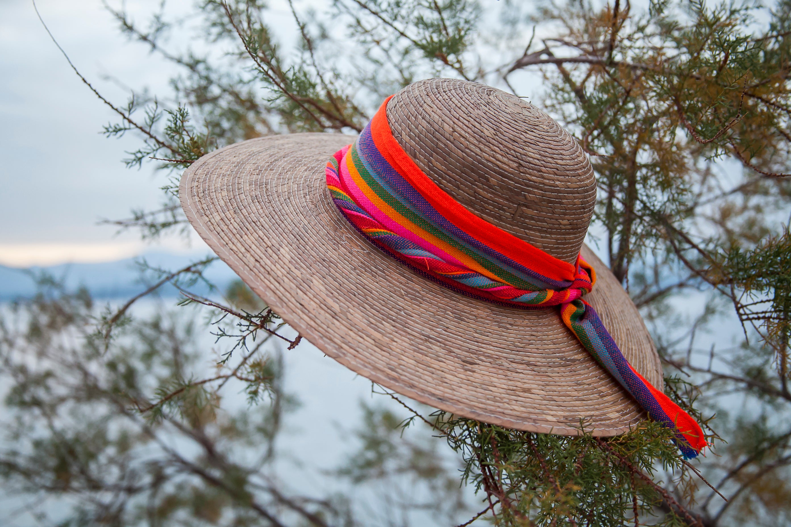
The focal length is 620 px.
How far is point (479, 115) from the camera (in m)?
0.490
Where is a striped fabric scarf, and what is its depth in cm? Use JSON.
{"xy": [478, 256], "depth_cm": 49.9}
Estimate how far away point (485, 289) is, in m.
0.501
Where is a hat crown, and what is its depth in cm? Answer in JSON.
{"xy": [499, 160], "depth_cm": 47.7}
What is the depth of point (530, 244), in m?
0.499
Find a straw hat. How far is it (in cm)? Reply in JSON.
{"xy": [405, 304], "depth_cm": 47.4}
